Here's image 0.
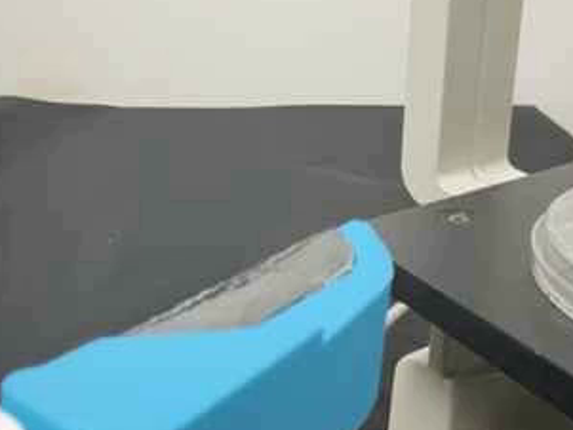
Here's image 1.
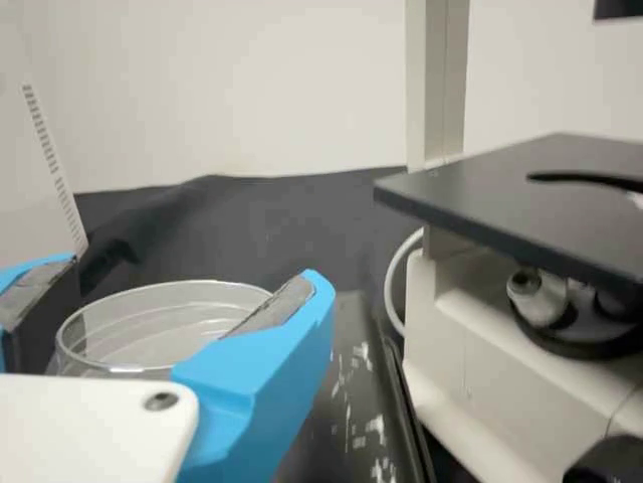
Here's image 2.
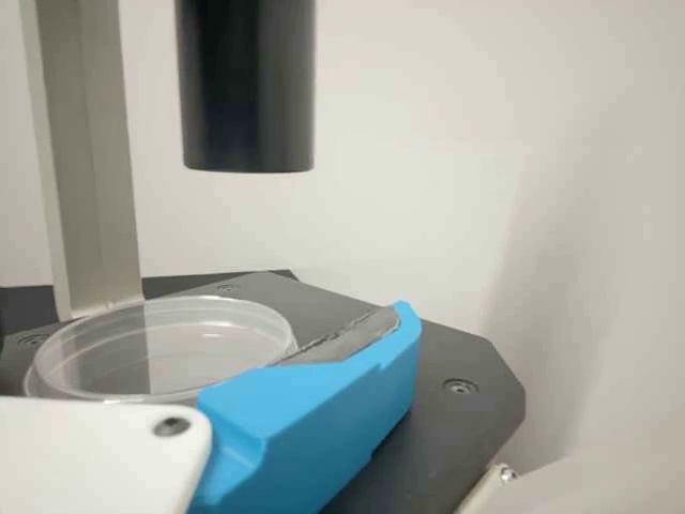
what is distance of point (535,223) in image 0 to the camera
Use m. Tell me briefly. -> 0.248 meters, roughly.
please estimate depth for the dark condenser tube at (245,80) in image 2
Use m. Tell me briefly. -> Somewhere near 0.141 meters.
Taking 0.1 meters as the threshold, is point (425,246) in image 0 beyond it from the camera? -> Yes
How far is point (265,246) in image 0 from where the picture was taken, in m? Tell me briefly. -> Around 0.577 meters.
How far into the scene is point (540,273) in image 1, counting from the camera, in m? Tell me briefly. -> Close to 0.201 meters.
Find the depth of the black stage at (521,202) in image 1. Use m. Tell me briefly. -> The camera is 0.204 meters from the black stage at (521,202) in image 1.
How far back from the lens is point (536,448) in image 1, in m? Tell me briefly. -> Point (536,448) in image 1 sits about 0.225 meters away.
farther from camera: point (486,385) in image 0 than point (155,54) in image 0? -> No
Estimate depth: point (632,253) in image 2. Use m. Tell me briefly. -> 0.285 meters, roughly.
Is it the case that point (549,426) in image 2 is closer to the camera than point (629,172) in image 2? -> No
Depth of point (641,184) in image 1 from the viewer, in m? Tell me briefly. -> The camera is 0.214 meters from point (641,184) in image 1.
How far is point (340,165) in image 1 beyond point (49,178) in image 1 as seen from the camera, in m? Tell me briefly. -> 0.359 meters behind.
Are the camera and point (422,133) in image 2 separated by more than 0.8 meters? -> No
